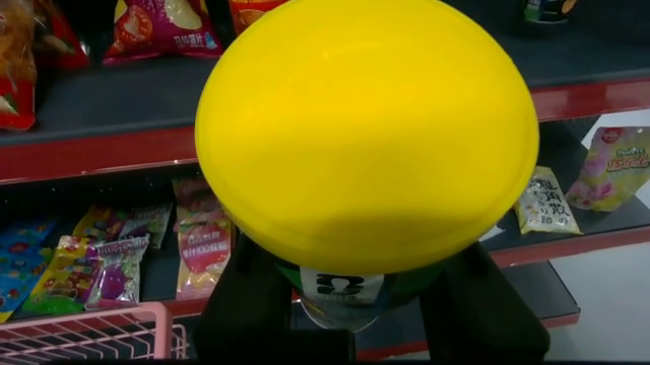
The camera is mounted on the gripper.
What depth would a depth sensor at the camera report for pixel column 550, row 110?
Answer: 39.4 centimetres
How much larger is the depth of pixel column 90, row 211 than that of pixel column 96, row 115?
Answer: 40.7 centimetres
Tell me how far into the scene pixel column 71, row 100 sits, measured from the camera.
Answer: 40.1 centimetres
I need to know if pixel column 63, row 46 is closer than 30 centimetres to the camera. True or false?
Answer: False
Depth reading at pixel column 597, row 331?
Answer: 111.8 centimetres
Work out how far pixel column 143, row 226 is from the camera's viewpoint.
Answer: 75.0 centimetres
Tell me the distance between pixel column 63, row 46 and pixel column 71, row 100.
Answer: 12.0 centimetres
